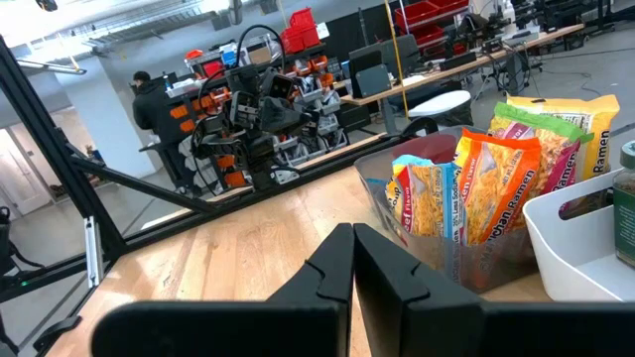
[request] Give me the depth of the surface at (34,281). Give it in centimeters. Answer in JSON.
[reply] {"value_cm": 70.6}
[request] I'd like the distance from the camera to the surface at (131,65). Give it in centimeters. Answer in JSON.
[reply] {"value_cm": 496.3}
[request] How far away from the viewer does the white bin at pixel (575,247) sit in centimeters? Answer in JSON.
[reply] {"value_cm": 28.8}
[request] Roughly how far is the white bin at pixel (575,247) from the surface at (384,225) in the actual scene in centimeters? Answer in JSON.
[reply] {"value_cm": 23.2}
